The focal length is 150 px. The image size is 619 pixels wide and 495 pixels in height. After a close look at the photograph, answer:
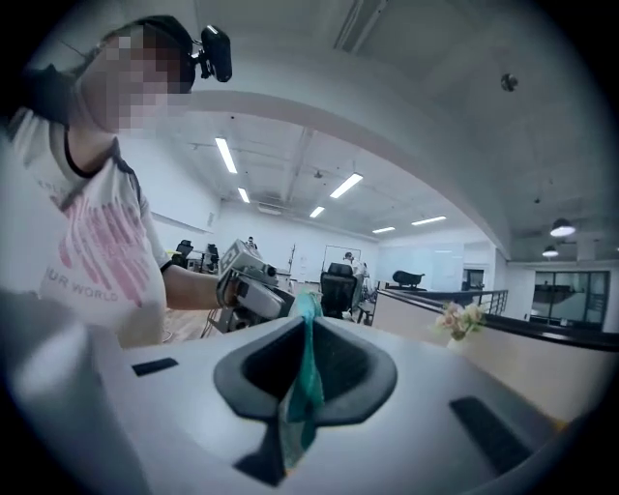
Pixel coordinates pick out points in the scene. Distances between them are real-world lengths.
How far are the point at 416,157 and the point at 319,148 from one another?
2.317 meters

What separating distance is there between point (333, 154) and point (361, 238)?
380.2 cm

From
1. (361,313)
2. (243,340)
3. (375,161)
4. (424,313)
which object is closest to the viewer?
(243,340)

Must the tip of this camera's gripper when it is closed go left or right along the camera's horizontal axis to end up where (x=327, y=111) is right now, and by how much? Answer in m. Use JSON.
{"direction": "right", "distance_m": 0.134}

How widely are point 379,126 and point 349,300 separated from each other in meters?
1.915

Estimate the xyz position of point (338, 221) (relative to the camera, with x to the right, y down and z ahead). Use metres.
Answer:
(1.171, -0.900, 5.619)

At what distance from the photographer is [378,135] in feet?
2.988

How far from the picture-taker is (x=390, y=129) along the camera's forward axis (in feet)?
3.062

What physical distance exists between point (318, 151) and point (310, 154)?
0.722 ft

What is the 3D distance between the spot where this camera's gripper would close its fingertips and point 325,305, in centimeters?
188.6

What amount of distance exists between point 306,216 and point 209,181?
382.0 centimetres

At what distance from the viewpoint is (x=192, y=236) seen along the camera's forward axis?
13.223ft

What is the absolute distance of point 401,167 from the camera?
118.2cm

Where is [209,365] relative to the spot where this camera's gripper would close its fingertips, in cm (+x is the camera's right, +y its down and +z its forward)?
(-3.3, -0.4, -6.5)

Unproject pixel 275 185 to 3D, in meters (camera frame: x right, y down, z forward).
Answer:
(-1.132, -1.979, 4.561)

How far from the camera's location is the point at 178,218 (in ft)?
10.400

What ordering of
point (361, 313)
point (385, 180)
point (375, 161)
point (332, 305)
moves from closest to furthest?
1. point (361, 313)
2. point (332, 305)
3. point (375, 161)
4. point (385, 180)

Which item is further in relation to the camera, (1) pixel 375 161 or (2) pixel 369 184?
(2) pixel 369 184

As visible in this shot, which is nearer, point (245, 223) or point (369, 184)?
point (369, 184)

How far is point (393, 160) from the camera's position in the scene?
112.3 centimetres

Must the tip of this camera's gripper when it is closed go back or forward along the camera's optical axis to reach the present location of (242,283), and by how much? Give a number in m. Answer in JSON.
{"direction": "forward", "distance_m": 0.083}

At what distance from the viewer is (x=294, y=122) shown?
0.936 metres

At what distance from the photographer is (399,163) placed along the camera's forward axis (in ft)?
3.743

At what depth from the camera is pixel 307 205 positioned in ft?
17.888

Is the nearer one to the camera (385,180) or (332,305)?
(332,305)

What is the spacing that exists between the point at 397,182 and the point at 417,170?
8.391ft

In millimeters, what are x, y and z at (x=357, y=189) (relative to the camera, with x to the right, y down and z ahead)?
(1393, -1587, 3952)
